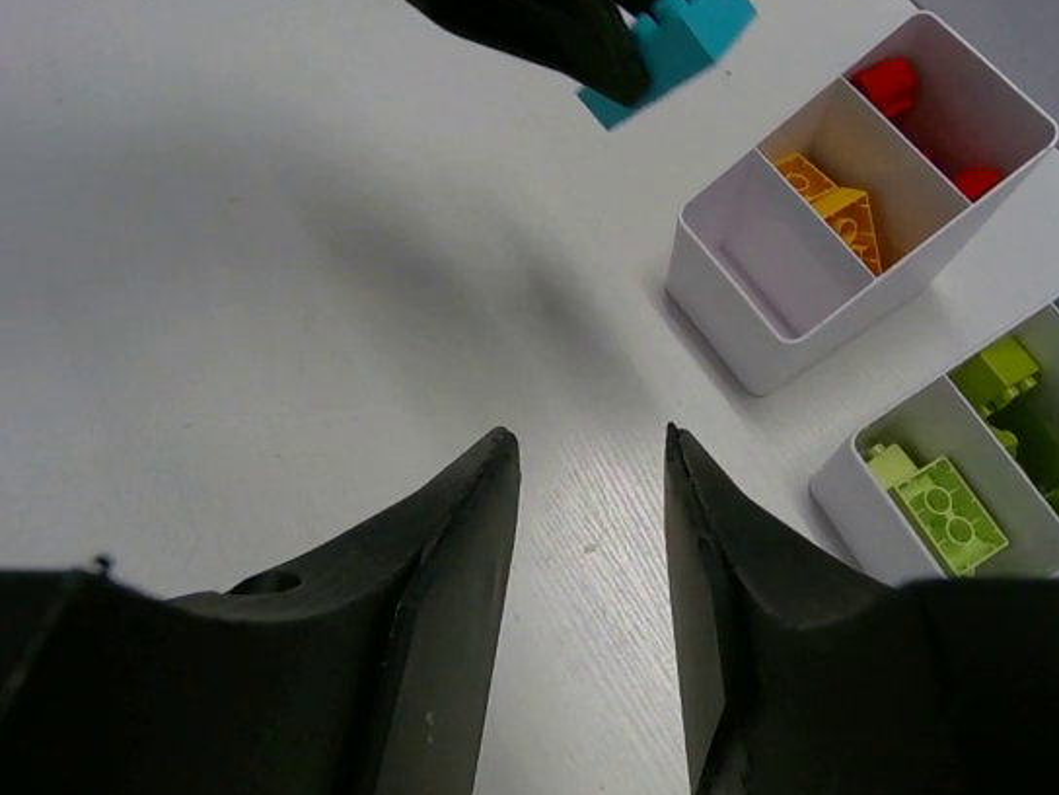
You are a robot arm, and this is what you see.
the small lime-green studded plastic brick at (1001, 371) width across (centimeters)	3
camera depth of the small lime-green studded plastic brick at (1001, 371) (centimeters)	34
